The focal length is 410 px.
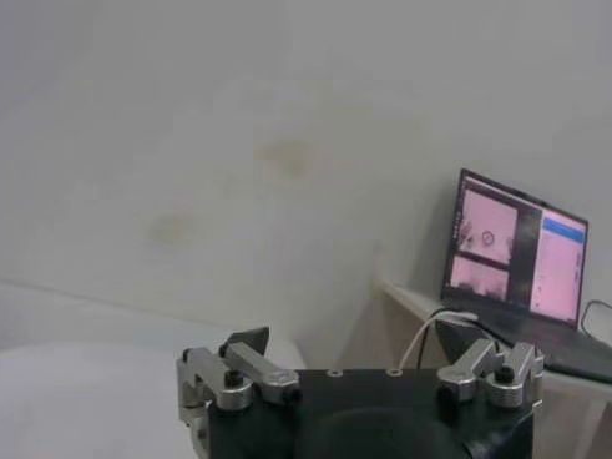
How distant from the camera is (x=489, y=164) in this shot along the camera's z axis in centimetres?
83.1

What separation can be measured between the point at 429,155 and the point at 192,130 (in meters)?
0.441

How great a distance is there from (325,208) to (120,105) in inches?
14.70

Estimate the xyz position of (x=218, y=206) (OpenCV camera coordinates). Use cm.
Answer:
(-14.7, -3.9, 71.3)

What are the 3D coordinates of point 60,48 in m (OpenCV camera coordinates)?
(-0.361, -0.267, 0.633)

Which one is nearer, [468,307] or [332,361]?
[468,307]

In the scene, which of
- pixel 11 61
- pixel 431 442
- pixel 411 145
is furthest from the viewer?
pixel 411 145

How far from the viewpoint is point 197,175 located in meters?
0.699

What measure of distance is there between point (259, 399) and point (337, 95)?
66.4 centimetres

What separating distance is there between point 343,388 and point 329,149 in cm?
62.8

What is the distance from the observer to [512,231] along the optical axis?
79.8 cm

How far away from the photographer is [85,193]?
663mm

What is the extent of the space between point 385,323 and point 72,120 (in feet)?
2.112

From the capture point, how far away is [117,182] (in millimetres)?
672

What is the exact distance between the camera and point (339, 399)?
0.147m

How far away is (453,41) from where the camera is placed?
776 mm

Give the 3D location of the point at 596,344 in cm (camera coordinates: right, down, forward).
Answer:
(53.7, 21.3, 71.2)

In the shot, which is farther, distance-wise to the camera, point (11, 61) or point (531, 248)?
point (531, 248)

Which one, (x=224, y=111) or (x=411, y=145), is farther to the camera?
(x=411, y=145)

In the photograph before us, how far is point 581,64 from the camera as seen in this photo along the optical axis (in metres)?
0.854

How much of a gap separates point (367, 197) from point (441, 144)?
0.189m

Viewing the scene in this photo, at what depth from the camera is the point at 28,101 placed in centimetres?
63.1

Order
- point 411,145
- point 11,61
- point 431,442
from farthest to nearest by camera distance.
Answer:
point 411,145 > point 11,61 > point 431,442
